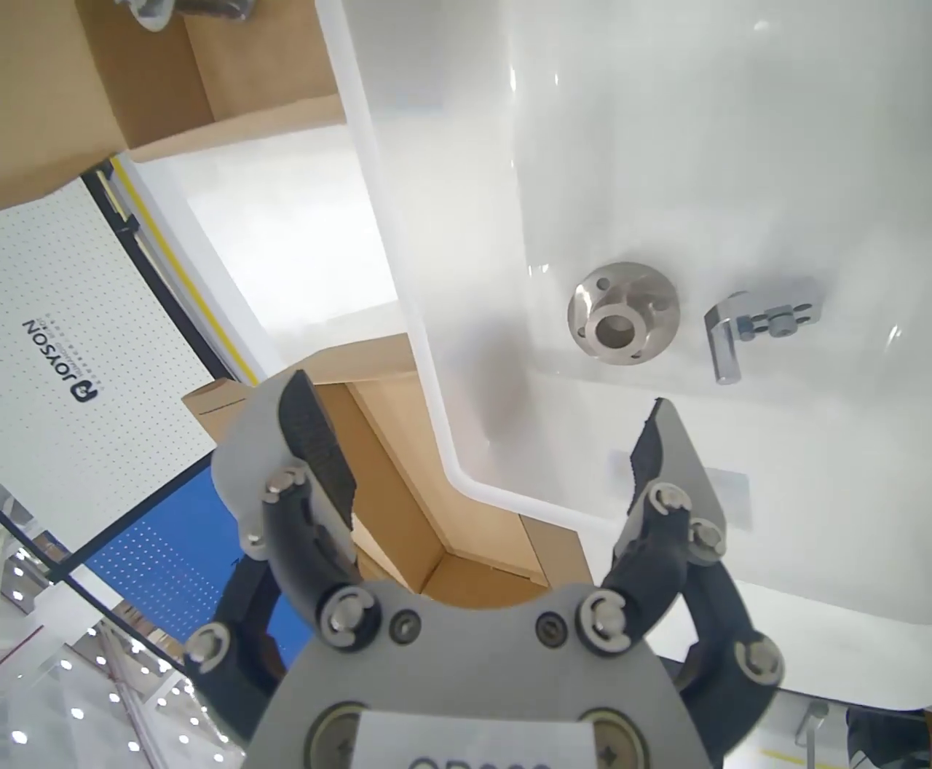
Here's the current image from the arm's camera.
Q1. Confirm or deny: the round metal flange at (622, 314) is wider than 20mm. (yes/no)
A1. Yes.

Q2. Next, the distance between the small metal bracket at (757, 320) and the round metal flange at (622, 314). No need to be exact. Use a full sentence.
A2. The small metal bracket at (757, 320) and the round metal flange at (622, 314) sit about 55mm from each other.

